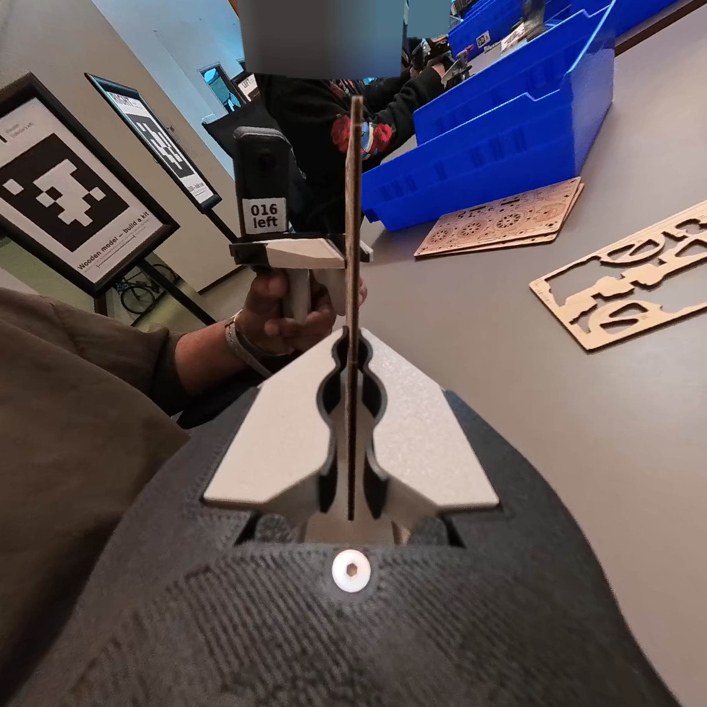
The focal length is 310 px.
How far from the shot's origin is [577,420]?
18.1 cm

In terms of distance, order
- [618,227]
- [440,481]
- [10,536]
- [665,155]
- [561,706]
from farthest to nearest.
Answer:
[665,155]
[618,227]
[10,536]
[440,481]
[561,706]

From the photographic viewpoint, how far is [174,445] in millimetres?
325

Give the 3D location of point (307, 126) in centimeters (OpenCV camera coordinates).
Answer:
(-12.6, -61.9, 85.2)

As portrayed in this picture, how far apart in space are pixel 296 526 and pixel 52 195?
0.837 metres

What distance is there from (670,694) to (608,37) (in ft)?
1.757

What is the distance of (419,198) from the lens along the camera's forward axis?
438 mm

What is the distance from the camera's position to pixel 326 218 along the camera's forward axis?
1.095 m

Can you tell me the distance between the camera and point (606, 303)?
0.719 ft

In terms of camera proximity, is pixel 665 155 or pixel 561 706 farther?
pixel 665 155

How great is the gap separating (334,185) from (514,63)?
670 mm

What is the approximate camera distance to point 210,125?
1.042 m

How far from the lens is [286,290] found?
22.0 cm

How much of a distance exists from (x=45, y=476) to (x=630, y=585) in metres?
0.354

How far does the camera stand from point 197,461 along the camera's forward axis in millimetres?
72

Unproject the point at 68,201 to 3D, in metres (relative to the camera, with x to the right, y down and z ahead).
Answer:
(-0.558, -0.296, 0.610)

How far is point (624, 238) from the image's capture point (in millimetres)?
244

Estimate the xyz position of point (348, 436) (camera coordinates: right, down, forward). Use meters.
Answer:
(-0.003, 0.040, 0.146)

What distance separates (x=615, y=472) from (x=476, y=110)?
0.555 meters

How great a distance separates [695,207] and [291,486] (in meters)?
0.336

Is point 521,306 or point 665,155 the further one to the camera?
point 665,155

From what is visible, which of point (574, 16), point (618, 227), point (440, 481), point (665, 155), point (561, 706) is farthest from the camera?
point (574, 16)
